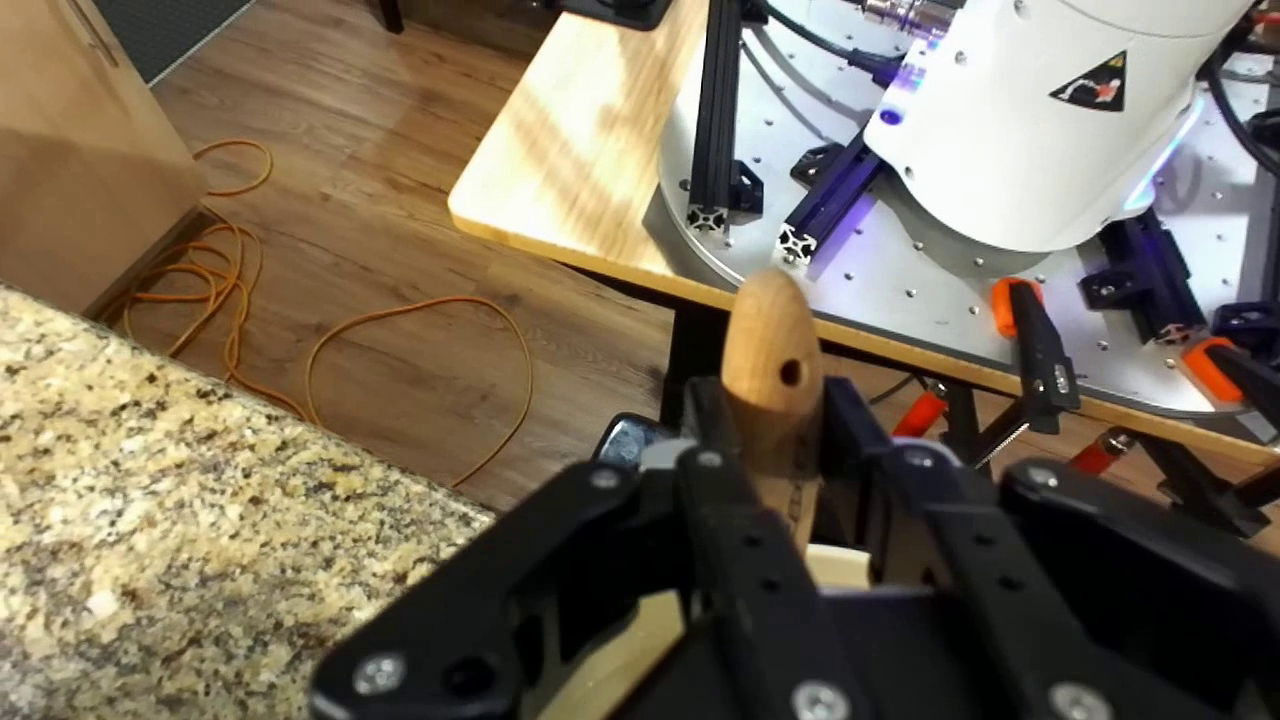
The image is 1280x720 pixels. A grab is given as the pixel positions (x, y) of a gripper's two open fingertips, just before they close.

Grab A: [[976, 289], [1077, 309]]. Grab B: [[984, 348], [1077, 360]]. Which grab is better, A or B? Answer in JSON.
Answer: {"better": "B", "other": "off_balance"}

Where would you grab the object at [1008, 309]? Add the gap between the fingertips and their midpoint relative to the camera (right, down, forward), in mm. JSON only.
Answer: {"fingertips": [[978, 346], [1084, 365]], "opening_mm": 61, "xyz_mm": [229, -3, 436]}

